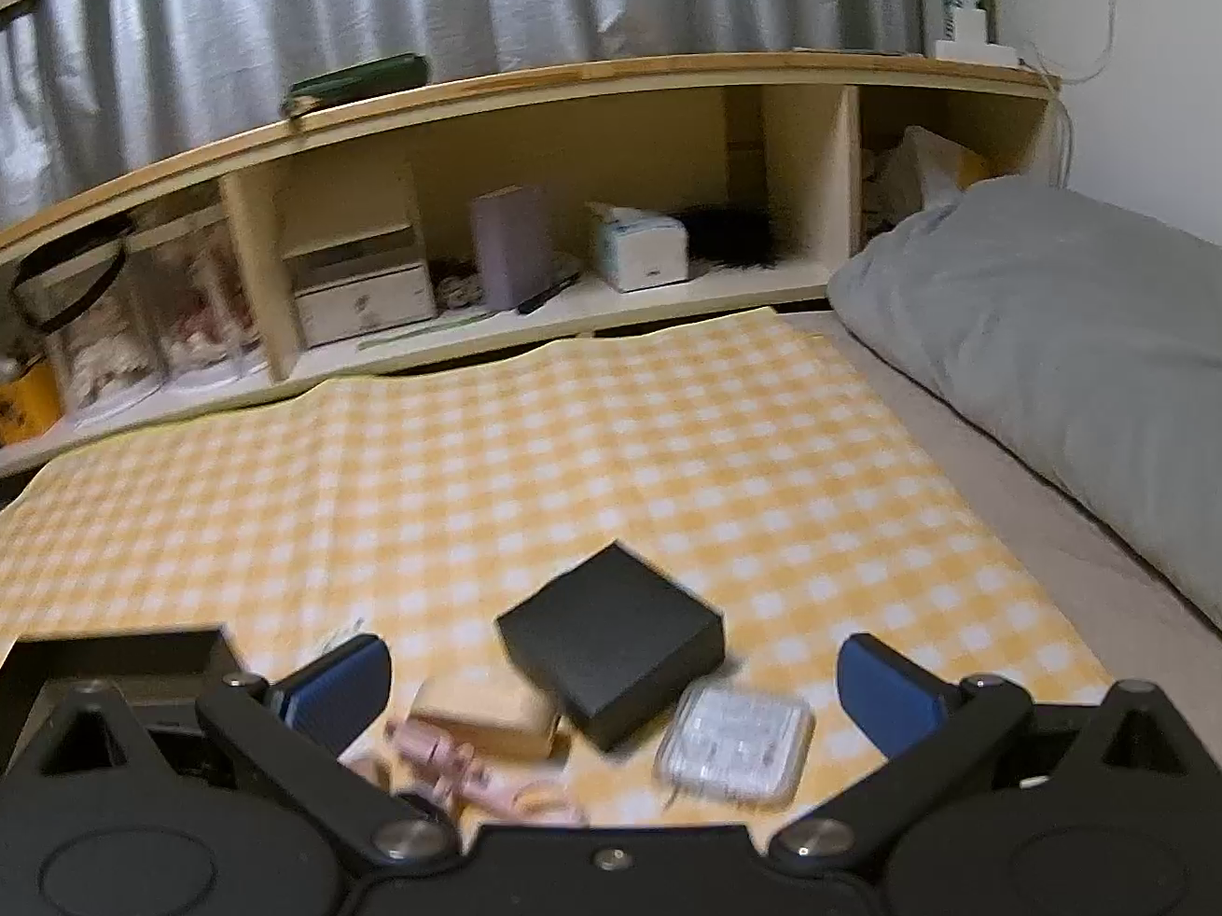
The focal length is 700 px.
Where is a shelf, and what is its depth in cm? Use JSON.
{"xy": [510, 86], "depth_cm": 61.3}
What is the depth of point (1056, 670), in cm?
36.0
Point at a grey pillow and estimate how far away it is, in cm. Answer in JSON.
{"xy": [1117, 381], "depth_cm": 45.0}
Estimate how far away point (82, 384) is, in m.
0.713
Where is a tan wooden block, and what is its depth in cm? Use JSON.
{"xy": [492, 722], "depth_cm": 34.9}
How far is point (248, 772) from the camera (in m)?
0.067
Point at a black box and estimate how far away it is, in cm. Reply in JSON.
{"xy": [617, 641], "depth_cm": 38.0}
